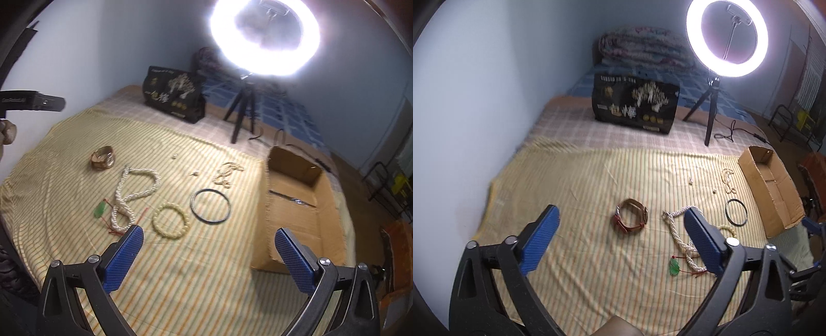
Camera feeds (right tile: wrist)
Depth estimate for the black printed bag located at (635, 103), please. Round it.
0.41m

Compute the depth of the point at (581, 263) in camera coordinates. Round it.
0.22m

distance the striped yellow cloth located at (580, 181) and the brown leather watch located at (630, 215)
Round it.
0.12m

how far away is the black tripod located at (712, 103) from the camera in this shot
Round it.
0.38m

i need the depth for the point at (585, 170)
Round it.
0.34m

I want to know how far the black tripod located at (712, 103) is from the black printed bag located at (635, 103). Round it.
0.23m

